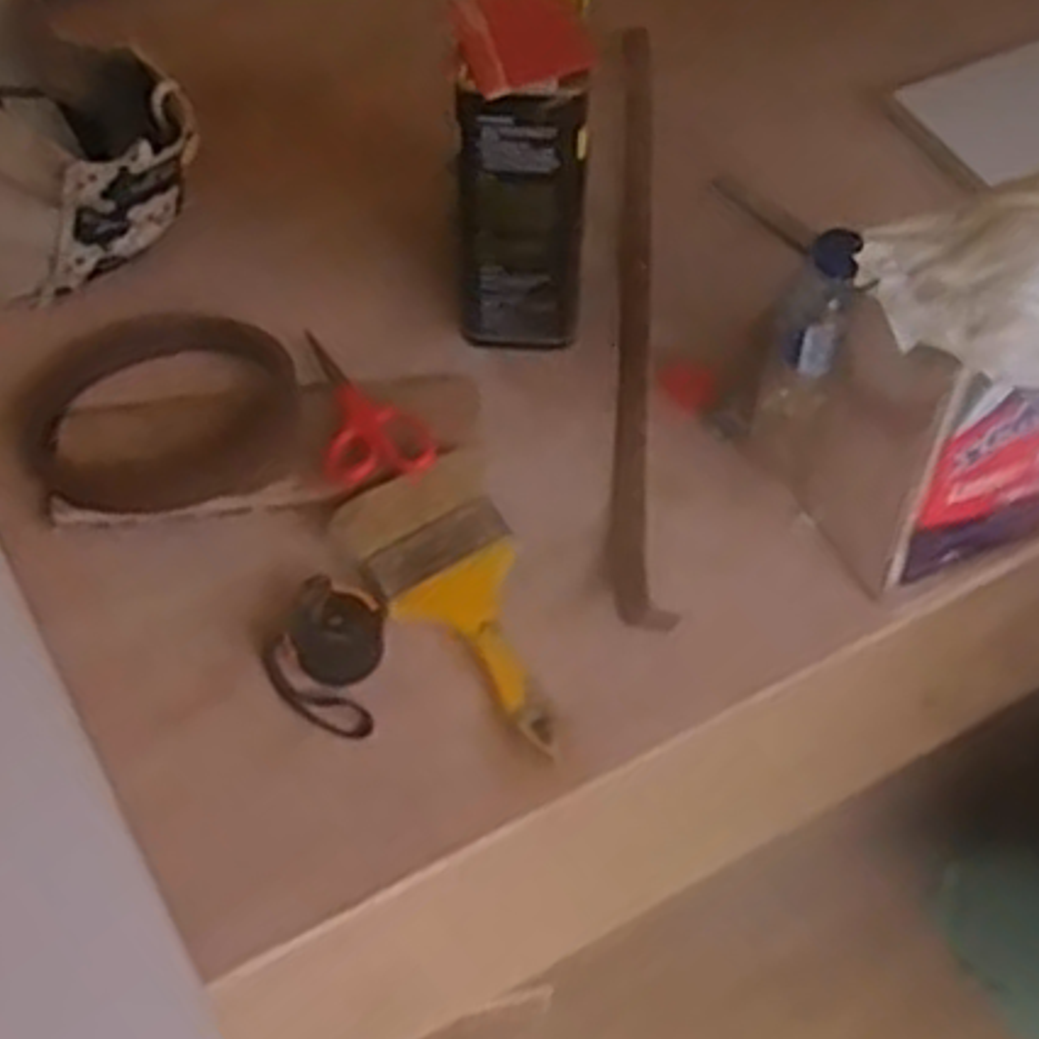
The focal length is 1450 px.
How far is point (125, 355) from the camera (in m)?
1.02
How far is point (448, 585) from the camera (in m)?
0.91
